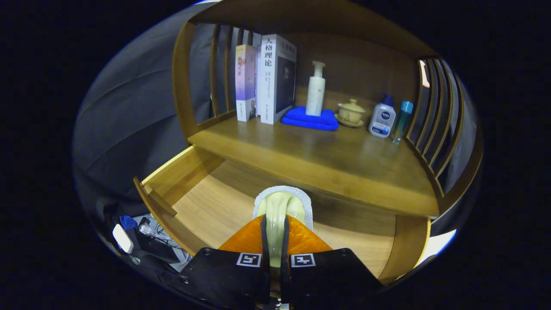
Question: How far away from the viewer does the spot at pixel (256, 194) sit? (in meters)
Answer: Estimated at 0.293 meters.

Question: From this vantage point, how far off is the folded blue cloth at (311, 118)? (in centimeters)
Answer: That's 31.6 centimeters.

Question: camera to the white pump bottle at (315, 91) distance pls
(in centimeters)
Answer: Depth: 31.3 centimeters.

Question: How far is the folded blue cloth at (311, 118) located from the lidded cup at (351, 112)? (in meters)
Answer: That's roughly 0.116 meters.

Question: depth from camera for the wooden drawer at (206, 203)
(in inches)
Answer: It's 10.4 inches away.

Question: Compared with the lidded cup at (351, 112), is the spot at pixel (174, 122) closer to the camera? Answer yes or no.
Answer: No.

